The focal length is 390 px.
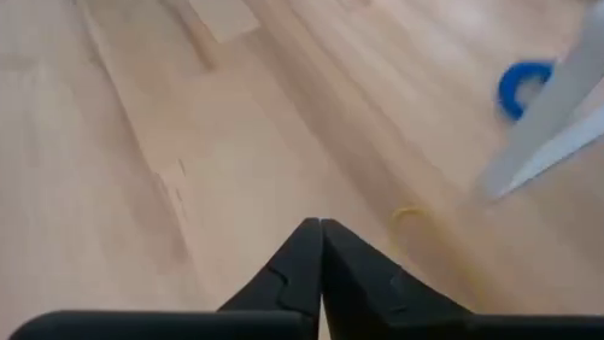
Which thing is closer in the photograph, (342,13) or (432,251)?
(432,251)

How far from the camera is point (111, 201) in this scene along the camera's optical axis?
0.259m

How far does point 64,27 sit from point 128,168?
186 mm

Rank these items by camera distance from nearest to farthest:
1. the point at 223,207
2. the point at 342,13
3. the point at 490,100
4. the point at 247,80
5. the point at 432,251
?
the point at 432,251 → the point at 223,207 → the point at 490,100 → the point at 247,80 → the point at 342,13

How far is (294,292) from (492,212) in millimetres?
211

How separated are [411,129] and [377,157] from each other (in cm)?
3.4

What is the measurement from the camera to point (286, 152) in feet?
0.890

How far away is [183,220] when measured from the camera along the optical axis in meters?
0.249

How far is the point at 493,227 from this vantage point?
0.775 feet

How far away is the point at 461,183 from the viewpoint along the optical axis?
251 millimetres

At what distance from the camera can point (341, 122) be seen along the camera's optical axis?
28.1cm

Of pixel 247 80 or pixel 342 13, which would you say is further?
pixel 342 13

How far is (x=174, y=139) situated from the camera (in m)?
0.282

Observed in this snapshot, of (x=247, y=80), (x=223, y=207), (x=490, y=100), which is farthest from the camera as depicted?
(x=247, y=80)

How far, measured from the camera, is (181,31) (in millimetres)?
341

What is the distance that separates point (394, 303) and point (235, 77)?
0.274m

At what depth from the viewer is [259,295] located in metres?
0.063

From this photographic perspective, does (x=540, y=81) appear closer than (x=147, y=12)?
Yes

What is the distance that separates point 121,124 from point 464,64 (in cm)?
26.8

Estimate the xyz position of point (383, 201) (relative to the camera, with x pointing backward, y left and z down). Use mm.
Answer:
(-248, -51, 20)

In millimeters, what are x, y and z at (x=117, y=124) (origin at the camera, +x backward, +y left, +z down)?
(-292, 141, -35)

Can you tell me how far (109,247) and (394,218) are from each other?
7.10 inches

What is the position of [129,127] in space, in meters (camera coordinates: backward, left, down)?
(-0.290, 0.131, -0.032)
